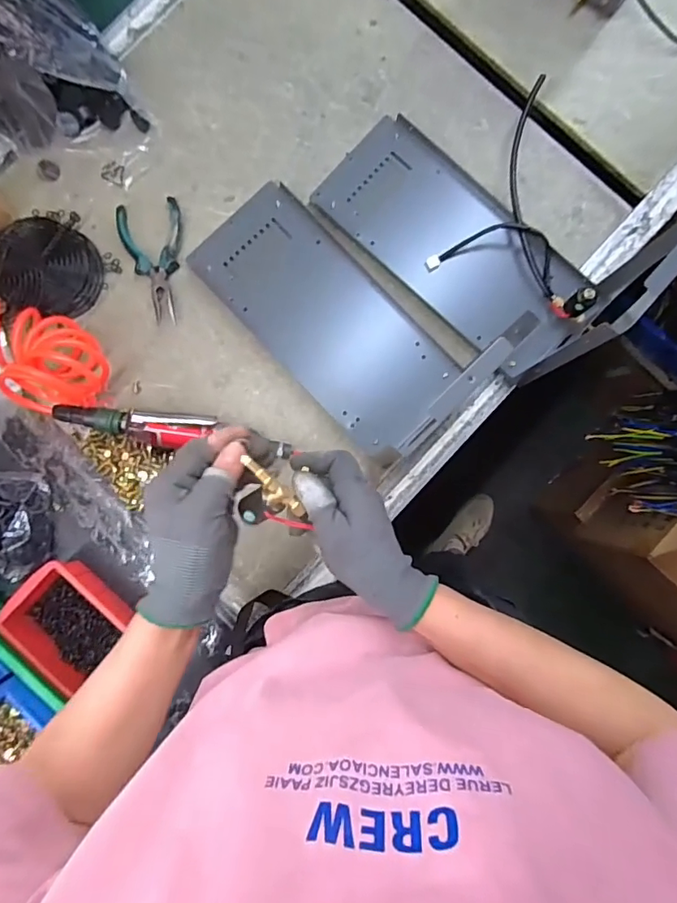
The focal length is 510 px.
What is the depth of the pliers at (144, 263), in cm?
61.3
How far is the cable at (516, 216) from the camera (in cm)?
60.5
